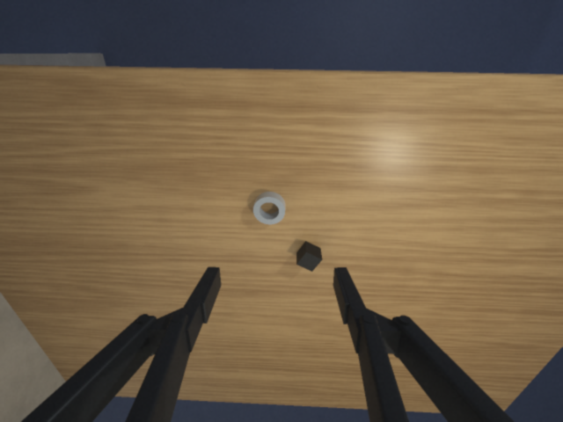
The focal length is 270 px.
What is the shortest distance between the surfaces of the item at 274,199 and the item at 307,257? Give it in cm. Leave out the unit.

7

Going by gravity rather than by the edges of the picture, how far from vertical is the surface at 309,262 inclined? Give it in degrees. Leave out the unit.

90

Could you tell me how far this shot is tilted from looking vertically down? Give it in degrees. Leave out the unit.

31

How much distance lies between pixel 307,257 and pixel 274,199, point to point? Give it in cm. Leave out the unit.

12

